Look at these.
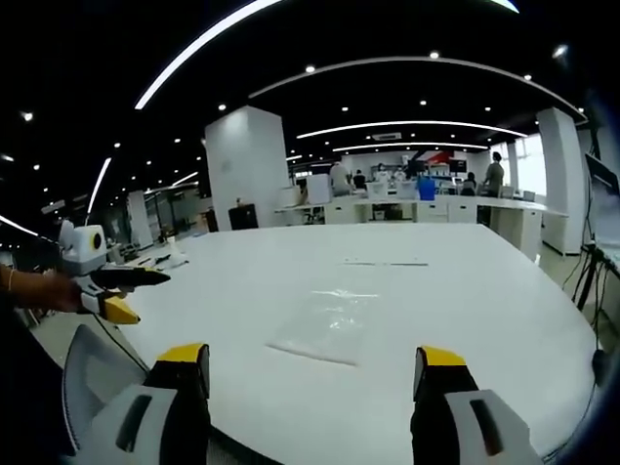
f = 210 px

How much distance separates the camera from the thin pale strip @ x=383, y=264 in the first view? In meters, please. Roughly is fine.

0.61

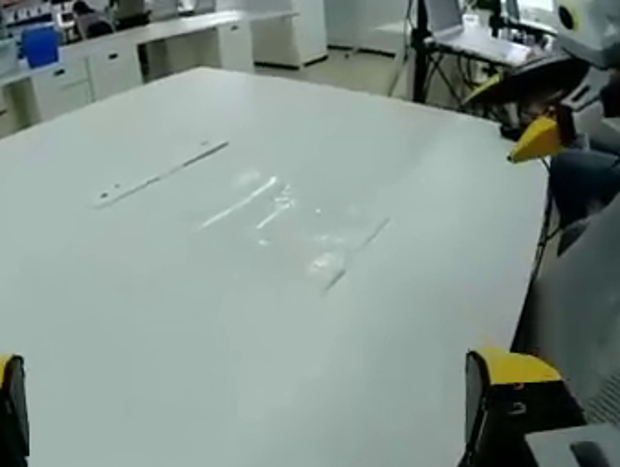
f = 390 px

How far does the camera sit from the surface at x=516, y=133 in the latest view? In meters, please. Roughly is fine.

0.74

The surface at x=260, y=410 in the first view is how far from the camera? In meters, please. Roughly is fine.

0.19

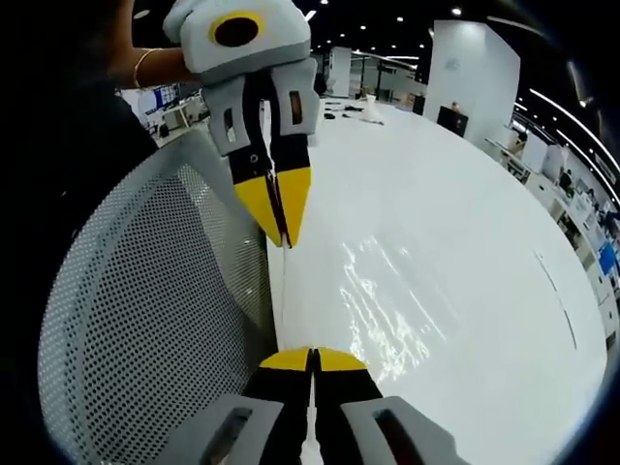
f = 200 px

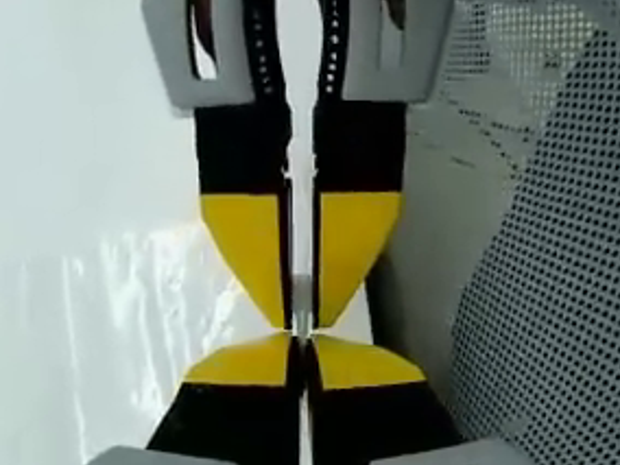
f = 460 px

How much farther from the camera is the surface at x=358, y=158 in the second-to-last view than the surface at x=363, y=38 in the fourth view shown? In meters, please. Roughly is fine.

0.35

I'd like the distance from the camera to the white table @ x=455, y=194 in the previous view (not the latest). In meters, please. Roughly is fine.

0.38

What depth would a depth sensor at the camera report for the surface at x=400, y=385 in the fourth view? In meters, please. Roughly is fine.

0.09

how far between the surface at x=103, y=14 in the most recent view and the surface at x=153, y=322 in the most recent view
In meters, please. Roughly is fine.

0.34

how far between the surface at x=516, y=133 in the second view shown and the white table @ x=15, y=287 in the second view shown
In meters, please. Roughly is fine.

0.94

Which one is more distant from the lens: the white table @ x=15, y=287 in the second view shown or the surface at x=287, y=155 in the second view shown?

surface at x=287, y=155 in the second view shown

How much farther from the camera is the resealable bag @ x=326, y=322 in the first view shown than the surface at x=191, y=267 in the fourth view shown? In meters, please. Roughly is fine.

0.12

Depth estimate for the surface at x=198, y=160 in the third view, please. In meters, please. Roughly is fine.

0.21

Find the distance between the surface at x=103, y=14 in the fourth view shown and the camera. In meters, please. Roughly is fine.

0.40

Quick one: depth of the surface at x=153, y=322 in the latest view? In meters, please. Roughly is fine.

0.24

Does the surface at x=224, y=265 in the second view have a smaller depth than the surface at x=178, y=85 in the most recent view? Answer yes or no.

No.

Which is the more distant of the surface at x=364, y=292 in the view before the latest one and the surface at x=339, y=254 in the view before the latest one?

surface at x=339, y=254 in the view before the latest one

